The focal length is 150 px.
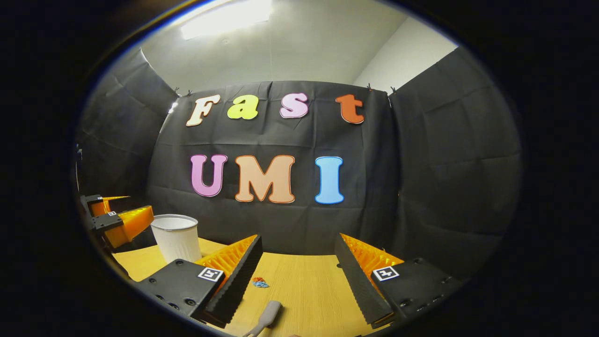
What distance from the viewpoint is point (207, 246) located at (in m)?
0.726

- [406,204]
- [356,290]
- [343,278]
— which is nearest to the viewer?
[356,290]

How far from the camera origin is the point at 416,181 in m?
0.630

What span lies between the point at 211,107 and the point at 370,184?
1170 mm

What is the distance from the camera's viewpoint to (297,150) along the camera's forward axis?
2.631ft

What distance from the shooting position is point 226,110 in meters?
0.841

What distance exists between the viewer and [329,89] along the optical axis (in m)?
0.815

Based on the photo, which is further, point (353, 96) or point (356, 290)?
point (353, 96)

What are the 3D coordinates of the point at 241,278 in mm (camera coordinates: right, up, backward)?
(-36, -73, -80)

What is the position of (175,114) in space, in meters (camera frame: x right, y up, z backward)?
(-0.953, 0.616, -0.828)

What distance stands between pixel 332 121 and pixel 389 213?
2.208 feet

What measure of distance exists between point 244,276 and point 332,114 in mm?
925

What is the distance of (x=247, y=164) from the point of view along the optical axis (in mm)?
812

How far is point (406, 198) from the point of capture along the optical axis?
0.691 meters

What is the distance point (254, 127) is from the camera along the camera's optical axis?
829 mm

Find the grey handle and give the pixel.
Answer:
(267,317)

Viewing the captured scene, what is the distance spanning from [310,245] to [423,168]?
75.1 centimetres

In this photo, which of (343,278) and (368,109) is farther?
(368,109)
